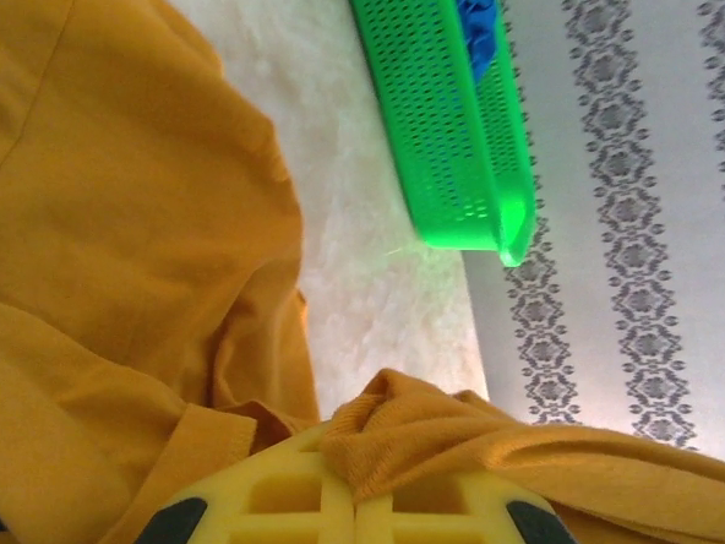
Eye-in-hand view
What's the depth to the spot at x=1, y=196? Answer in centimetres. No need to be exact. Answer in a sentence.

The distance from the camera to the spot at x=1, y=196 is 15 cm.

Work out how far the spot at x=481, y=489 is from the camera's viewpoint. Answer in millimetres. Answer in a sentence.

Relative to the camera, the spot at x=481, y=489 sits at a depth of 68 mm.

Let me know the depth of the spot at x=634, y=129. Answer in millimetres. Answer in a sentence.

The z-distance from the camera to the spot at x=634, y=129 is 600 mm.

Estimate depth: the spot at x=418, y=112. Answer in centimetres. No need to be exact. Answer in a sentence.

In camera coordinates, the spot at x=418, y=112 has a depth of 45 cm.

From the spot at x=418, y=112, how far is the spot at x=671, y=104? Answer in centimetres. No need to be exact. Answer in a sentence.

The segment joining the spot at x=418, y=112 and the spot at x=671, y=104 has a length of 34 cm.

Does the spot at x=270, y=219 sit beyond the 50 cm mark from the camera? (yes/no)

no

